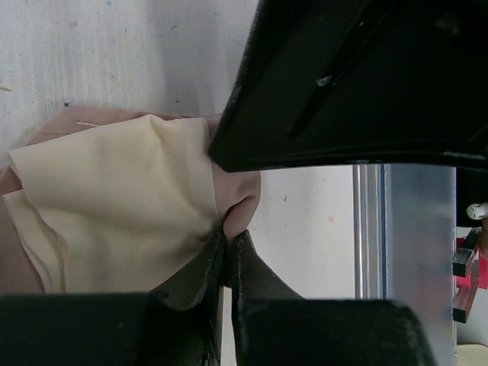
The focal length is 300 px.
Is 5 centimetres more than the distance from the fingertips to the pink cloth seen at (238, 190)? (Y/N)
Y

